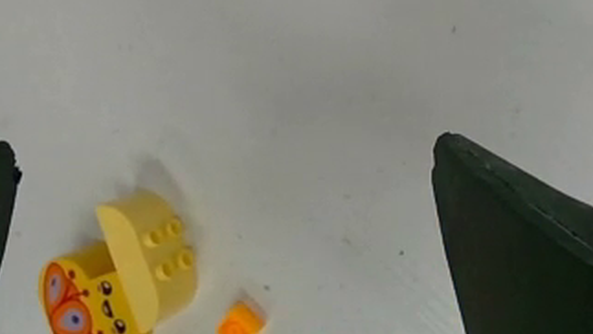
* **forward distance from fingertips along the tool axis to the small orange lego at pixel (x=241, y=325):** 3.9 cm
